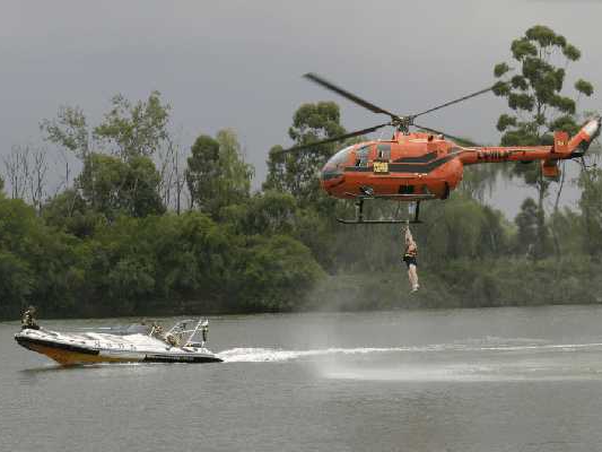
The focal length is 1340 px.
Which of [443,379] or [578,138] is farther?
[443,379]

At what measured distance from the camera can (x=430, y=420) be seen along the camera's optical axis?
5998cm

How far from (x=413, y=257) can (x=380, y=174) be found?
3.77 m

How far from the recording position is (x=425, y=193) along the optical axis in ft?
178

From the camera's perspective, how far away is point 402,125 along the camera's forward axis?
5617cm

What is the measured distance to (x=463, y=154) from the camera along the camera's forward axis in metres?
55.8

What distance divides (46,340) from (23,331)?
1520 mm

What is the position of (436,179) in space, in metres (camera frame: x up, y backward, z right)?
(1.90, -54.04, 5.49)

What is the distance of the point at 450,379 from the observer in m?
74.9

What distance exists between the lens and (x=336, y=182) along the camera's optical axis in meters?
53.8

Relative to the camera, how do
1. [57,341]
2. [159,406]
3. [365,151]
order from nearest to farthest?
[365,151] < [159,406] < [57,341]

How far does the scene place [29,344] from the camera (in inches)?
3100

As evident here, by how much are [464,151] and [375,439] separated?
12552 millimetres

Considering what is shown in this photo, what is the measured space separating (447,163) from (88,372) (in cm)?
3326

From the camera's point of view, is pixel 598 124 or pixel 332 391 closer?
pixel 598 124

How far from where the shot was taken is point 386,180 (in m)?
53.5

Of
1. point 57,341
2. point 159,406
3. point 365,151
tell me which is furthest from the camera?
point 57,341

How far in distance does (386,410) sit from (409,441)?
823cm

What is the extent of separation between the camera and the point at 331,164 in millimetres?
54121

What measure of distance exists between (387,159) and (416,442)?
1166 cm

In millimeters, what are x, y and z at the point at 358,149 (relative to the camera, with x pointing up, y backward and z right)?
(3053, -53492, 2307)

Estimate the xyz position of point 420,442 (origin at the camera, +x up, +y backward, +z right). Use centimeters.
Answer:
(-885, -5467, 490)
